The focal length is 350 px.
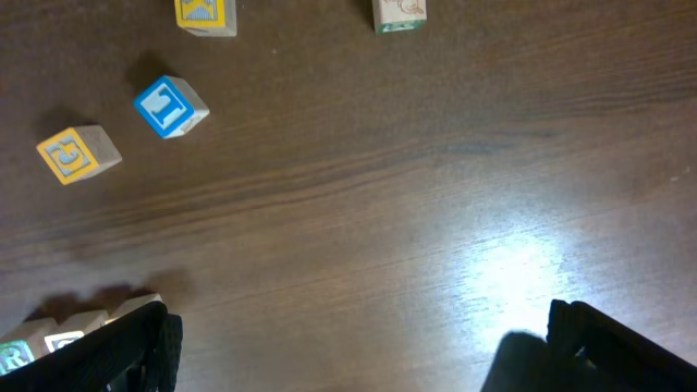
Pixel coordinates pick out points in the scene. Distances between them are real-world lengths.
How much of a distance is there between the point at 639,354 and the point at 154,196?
0.30 m

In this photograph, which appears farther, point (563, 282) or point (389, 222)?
point (563, 282)

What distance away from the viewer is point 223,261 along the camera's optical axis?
29.5 centimetres

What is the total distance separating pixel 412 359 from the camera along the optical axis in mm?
327

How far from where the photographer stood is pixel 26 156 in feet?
0.88

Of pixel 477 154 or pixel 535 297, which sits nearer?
pixel 477 154

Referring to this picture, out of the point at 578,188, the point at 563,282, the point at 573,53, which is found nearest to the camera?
the point at 573,53

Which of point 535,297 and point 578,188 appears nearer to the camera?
point 578,188

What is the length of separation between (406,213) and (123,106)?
23.4 cm

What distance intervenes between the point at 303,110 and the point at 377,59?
0.07m

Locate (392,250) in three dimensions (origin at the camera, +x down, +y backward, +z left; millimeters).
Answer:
(48, -300, -40)

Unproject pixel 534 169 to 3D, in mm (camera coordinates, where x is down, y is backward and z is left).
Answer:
(-21, -289, -155)

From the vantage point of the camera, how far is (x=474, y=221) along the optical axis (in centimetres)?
29.7

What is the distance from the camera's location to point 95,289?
29.5cm

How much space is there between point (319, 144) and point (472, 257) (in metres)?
0.16

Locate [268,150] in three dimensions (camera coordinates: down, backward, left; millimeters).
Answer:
(-34, -275, 60)

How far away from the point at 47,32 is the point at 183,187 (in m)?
0.14

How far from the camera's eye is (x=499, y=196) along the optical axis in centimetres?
29.3

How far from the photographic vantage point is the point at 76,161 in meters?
0.24

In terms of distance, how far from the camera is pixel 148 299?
29.6 cm

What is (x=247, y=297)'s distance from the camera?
11.95 inches

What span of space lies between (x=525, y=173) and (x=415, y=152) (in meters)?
0.09

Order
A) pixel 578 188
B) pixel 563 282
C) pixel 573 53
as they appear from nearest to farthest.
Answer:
1. pixel 573 53
2. pixel 578 188
3. pixel 563 282
